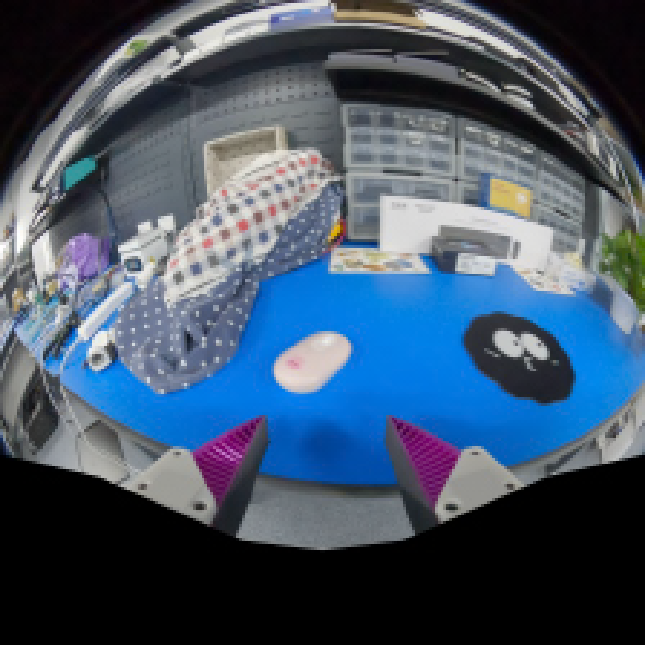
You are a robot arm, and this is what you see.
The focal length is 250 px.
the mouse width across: 0.052 m
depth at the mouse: 0.260 m
